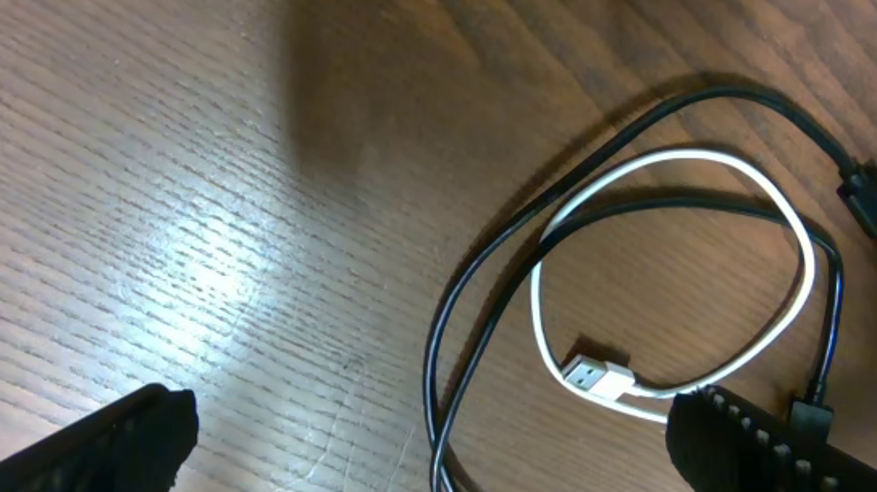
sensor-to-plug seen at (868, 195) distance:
19.5 centimeters.
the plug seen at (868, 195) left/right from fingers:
Right by 16.4 centimeters.
